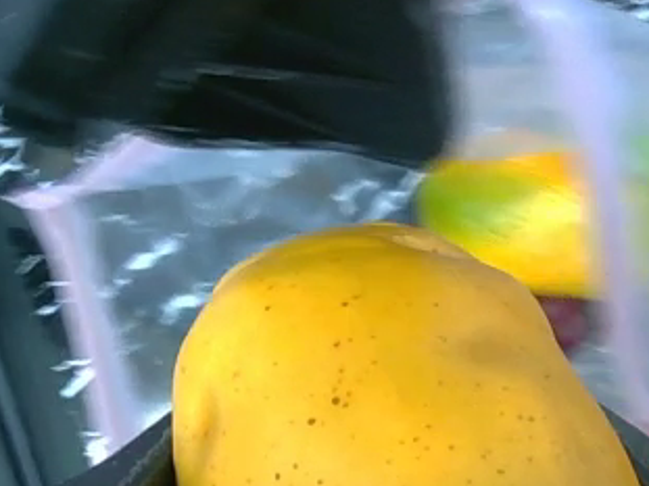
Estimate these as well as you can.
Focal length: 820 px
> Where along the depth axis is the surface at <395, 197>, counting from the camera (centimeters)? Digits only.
43.6
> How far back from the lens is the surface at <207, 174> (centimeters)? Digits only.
46.1
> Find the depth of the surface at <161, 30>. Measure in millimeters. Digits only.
118
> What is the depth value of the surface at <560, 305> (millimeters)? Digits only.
313
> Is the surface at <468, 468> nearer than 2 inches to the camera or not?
no
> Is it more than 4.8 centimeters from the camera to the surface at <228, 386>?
yes
